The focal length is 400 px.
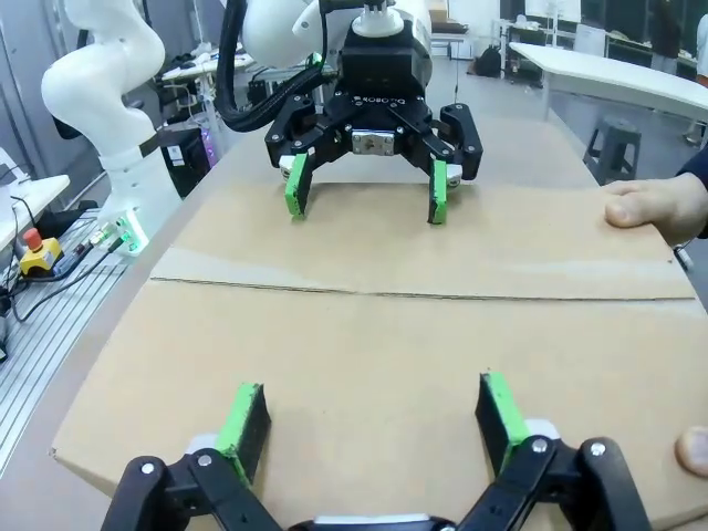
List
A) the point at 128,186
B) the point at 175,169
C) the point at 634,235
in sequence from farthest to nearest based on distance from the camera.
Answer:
1. the point at 175,169
2. the point at 128,186
3. the point at 634,235

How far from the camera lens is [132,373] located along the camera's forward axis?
0.160 m

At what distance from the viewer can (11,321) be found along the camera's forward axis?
0.561 m

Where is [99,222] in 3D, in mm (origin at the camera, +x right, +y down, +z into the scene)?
(-494, -101, 660)

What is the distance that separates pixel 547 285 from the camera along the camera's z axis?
0.194 metres

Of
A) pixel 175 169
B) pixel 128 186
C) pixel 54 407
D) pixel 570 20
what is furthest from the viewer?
pixel 570 20

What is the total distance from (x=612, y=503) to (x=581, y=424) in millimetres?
66

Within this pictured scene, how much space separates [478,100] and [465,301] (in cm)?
371.9

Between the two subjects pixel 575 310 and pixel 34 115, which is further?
pixel 34 115

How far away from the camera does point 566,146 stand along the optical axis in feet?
1.922

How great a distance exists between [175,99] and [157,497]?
2994 millimetres

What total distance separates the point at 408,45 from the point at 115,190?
59.8 cm

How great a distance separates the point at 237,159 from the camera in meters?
0.617

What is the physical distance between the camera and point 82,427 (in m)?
0.137

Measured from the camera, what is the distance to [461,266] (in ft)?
0.696

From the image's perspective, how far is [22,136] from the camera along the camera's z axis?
201.6cm

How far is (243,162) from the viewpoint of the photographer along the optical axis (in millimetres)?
611

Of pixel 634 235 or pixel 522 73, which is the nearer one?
pixel 634 235

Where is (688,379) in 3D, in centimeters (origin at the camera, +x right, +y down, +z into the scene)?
(14.8, 4.6, 12.8)

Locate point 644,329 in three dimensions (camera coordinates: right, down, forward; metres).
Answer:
(0.137, 0.025, 0.153)

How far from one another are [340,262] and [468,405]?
109mm

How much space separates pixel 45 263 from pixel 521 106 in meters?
3.645

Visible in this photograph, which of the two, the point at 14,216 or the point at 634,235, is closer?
the point at 634,235
